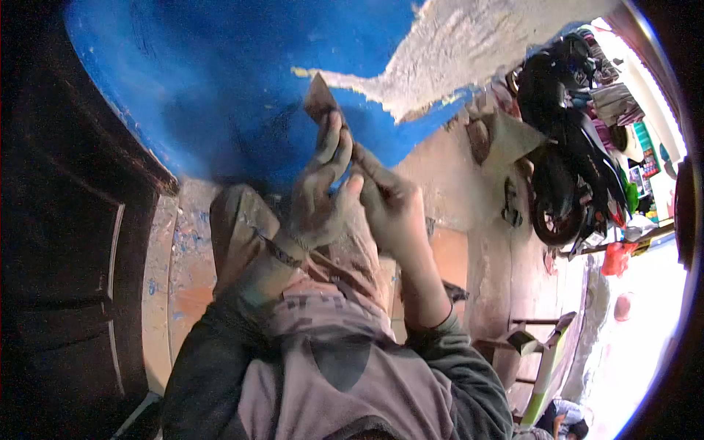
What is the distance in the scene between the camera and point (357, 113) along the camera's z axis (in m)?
0.306

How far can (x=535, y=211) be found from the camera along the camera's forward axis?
122.8 centimetres

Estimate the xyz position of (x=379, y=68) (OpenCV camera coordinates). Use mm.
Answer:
(37, -165, 218)

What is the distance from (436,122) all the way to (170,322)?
35.00 inches

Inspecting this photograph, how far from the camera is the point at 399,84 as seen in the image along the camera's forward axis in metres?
0.240

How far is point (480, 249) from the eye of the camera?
3.314ft

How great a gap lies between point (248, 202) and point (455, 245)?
86.3 cm

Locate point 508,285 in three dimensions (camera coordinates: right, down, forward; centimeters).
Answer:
(101.0, 45.2, 109.2)

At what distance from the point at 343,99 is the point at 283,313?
0.336m

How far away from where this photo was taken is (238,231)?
1.433 feet

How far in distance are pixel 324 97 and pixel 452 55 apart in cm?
15.8

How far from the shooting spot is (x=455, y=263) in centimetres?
91.8

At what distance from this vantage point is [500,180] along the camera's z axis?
1.119 meters

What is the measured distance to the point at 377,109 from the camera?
0.293 m

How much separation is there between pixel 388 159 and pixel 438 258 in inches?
25.01

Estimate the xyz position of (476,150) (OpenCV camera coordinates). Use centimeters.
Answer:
(68.7, -32.7, 102.4)

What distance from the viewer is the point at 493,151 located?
1.074 meters
